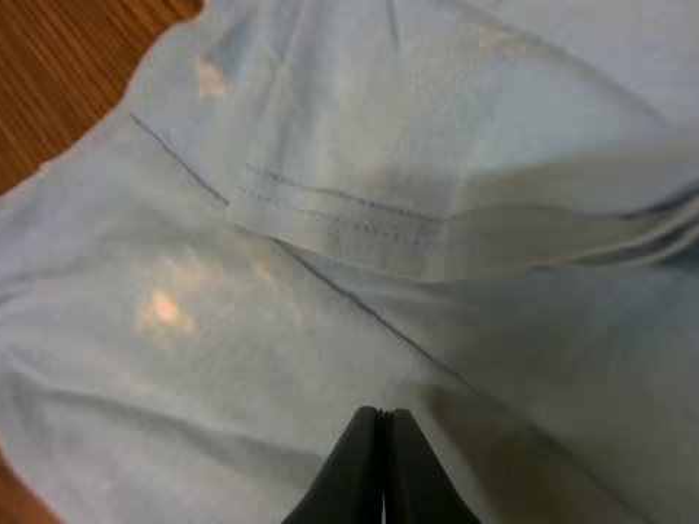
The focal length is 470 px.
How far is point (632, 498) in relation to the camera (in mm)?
101

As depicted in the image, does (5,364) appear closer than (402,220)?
No

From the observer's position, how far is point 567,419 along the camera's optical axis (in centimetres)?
10.7

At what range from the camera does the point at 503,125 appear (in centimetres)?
11.6

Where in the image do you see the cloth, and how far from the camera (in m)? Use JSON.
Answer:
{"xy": [428, 173], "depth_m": 0.121}

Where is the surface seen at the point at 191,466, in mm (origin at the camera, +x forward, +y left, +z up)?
(140, 46, -59)

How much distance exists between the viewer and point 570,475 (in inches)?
4.18

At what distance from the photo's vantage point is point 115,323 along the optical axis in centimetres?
15.3

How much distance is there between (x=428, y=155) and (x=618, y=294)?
0.188 ft

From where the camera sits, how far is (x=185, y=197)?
5.79 inches

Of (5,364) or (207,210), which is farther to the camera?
(5,364)

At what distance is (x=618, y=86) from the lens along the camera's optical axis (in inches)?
4.27

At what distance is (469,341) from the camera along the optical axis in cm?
11.7

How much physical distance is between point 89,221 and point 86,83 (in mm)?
50

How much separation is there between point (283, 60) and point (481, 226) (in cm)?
7.6

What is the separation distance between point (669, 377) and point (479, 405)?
0.141 ft

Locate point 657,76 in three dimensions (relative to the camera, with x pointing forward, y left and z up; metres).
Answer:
(0.106, -0.073, 0.044)

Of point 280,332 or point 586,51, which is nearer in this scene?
point 586,51
